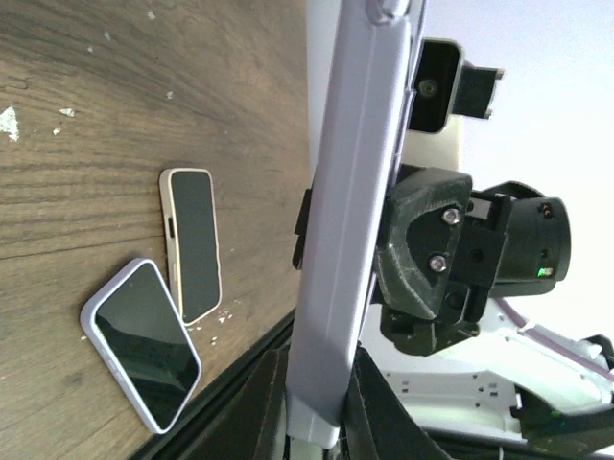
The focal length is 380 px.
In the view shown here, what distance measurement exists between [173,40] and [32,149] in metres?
0.191

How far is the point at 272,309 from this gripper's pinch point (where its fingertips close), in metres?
0.522

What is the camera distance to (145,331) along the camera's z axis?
1.007ft

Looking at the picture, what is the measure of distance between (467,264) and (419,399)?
36.2 centimetres

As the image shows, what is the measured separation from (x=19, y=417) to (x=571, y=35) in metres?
0.934

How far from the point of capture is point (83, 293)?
0.263 metres

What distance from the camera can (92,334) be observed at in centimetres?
26.2

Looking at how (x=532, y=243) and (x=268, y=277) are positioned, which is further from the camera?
(x=268, y=277)

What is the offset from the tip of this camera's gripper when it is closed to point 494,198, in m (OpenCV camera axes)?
(0.089, -0.051, 0.087)

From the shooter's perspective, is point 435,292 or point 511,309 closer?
point 435,292

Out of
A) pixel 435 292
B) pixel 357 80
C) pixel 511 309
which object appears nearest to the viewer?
pixel 357 80

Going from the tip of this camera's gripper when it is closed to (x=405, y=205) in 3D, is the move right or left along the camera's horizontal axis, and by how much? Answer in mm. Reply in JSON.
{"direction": "right", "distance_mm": 28}

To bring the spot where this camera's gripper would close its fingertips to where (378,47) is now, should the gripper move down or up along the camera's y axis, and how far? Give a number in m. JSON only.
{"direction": "up", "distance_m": 0.066}

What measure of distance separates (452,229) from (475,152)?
670 mm

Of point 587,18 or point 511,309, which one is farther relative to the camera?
point 587,18

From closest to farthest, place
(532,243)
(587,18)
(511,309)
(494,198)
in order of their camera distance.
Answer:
(494,198), (532,243), (511,309), (587,18)

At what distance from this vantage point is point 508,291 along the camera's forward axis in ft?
0.880

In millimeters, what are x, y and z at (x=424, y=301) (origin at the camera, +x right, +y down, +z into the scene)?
(45, 27, 149)

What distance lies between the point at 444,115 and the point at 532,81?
68.6 centimetres

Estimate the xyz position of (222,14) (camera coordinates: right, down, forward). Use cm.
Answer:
(-10.6, -26.1, 44.5)

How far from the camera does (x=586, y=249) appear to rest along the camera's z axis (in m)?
0.711

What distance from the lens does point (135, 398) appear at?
0.983 feet

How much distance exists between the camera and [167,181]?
0.337 metres

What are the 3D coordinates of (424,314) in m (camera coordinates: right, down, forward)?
(0.048, 0.035, 0.160)

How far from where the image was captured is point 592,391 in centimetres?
35.2

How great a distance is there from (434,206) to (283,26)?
0.617 metres

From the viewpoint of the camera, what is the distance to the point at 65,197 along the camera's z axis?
0.820 ft
